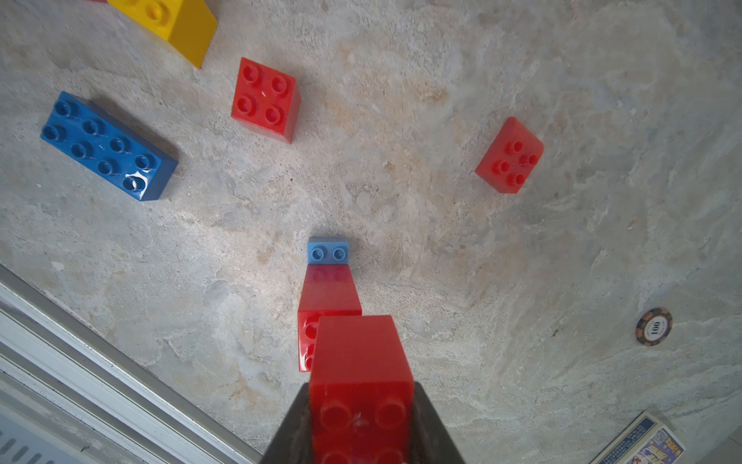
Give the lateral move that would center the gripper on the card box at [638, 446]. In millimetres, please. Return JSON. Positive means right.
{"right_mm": 314}
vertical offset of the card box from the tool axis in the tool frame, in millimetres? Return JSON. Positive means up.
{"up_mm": -233}
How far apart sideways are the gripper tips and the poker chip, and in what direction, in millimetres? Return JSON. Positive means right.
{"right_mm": 314}
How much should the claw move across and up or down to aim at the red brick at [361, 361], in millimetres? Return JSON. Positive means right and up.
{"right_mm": 0, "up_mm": 18}
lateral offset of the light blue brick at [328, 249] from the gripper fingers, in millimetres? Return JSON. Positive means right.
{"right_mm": -27}
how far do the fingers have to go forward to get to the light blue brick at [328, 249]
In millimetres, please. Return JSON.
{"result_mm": 115}
